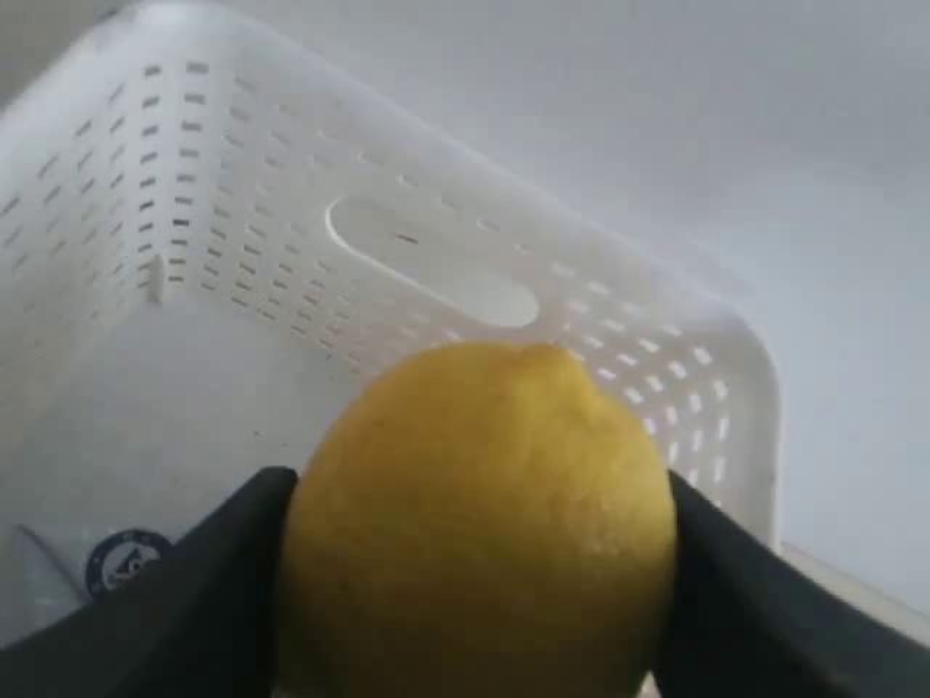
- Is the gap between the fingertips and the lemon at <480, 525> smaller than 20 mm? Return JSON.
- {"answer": false}
